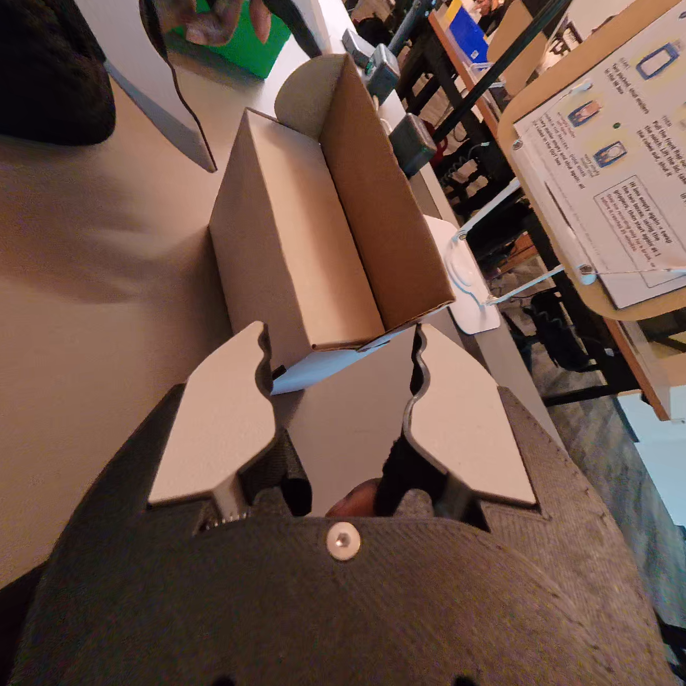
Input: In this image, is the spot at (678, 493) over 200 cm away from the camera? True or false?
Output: true
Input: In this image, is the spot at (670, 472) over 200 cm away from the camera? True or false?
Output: true
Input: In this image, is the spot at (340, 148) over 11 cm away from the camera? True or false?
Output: true
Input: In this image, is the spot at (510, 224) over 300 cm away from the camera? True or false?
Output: false
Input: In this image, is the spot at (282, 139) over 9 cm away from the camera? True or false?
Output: true
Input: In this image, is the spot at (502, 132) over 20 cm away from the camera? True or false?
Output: true
